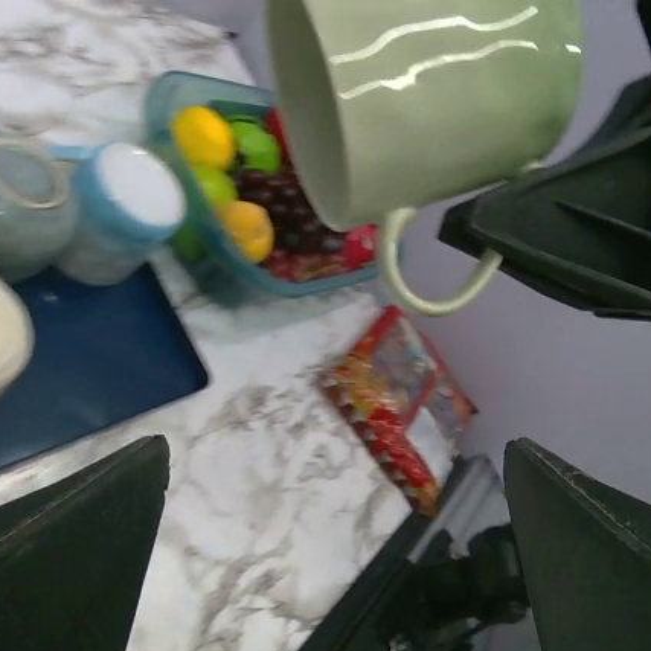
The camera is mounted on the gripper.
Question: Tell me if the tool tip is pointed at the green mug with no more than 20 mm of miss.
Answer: no

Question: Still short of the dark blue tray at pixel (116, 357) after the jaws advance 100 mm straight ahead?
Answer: yes

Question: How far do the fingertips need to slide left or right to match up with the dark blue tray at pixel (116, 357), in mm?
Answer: 192 mm to the left

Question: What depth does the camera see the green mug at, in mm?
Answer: around 177 mm

